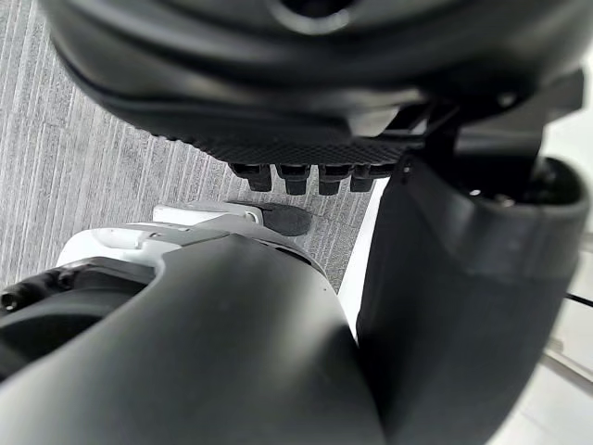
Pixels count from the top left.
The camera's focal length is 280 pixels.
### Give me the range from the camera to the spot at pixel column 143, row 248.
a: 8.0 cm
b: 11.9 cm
b

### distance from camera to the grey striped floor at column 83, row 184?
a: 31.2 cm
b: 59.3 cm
b

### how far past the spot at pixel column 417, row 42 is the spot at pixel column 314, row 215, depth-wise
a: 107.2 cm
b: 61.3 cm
b

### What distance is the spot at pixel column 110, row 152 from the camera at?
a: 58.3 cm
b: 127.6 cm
a

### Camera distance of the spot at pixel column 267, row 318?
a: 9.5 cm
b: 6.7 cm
b

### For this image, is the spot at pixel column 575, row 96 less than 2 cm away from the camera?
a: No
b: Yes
a

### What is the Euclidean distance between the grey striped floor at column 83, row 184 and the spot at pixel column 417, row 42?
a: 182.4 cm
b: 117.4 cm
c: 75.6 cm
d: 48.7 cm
c

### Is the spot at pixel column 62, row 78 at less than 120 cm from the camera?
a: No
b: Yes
b

